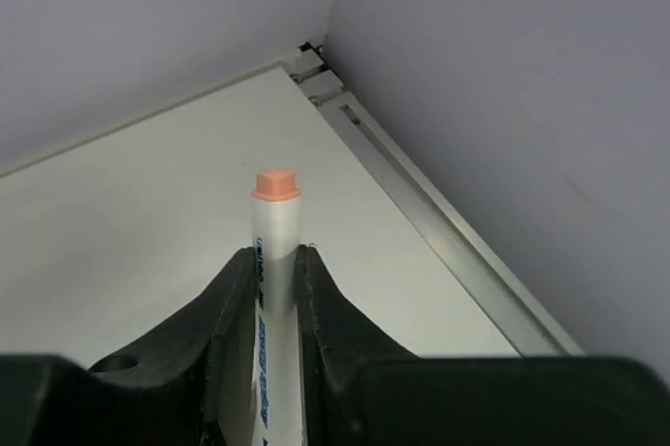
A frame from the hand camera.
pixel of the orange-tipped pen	(273, 218)
